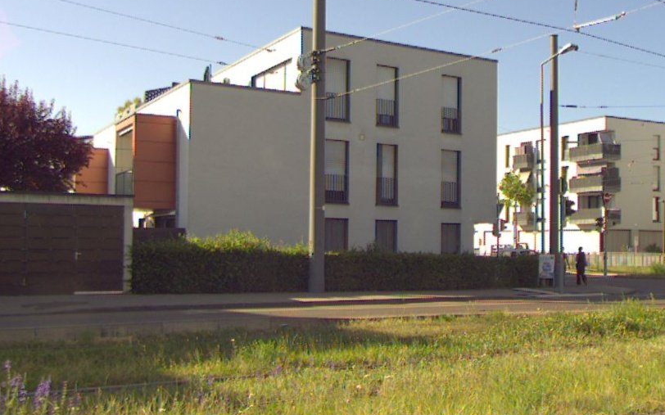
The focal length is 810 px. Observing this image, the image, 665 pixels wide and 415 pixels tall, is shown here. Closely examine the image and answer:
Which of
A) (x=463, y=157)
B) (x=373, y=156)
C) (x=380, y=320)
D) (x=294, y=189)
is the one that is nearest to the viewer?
(x=380, y=320)

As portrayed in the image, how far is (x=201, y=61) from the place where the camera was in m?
32.0

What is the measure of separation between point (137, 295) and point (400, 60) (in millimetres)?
15944

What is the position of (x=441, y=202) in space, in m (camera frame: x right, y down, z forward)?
(4.39, -0.19, 32.62)

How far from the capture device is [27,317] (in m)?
14.9

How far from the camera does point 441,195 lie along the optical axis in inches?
1289

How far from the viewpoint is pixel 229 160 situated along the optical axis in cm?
2767

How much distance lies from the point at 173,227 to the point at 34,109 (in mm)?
7124

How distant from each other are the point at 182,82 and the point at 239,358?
1879 cm

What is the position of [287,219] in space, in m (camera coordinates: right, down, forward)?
(-1.59, 0.42, 28.82)

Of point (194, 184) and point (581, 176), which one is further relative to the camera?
point (581, 176)

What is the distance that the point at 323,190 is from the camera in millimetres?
29771

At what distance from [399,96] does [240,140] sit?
715cm

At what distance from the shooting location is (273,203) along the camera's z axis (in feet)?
93.5

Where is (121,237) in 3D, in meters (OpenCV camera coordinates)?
(-5.74, 0.80, 21.90)

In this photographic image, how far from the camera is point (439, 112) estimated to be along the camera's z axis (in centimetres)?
3269

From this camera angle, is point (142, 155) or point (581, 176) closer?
point (142, 155)

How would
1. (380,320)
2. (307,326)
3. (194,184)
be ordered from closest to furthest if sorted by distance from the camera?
1. (307,326)
2. (380,320)
3. (194,184)

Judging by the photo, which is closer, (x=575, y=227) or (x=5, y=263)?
(x=5, y=263)

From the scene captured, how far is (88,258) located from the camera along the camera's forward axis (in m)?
21.5

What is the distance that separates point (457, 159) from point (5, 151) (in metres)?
17.2

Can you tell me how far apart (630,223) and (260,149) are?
57456mm

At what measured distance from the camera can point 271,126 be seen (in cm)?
2850
